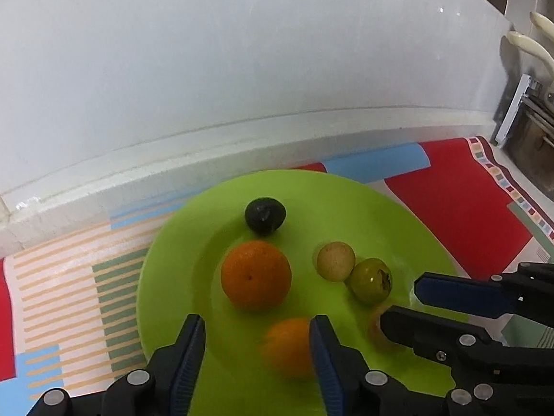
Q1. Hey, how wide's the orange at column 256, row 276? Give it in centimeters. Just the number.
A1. 4.0

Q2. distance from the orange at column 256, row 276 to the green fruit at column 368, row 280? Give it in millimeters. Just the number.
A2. 70

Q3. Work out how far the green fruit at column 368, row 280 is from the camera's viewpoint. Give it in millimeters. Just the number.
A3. 171

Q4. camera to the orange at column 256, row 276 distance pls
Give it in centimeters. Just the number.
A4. 15.8

